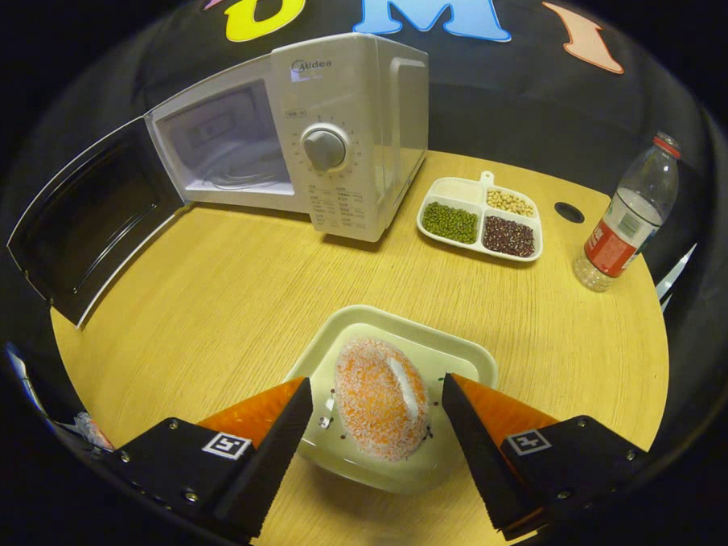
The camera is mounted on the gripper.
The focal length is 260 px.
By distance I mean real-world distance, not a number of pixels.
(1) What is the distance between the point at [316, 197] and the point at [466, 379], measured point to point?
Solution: about 22.0cm
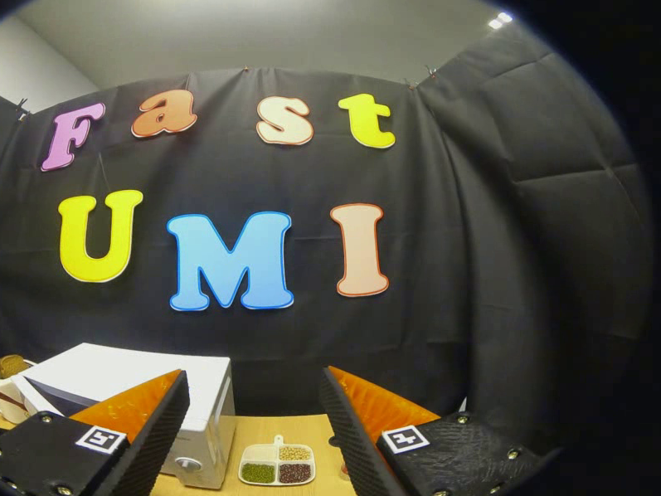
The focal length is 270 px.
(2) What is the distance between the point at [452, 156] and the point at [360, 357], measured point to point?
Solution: about 77.3cm
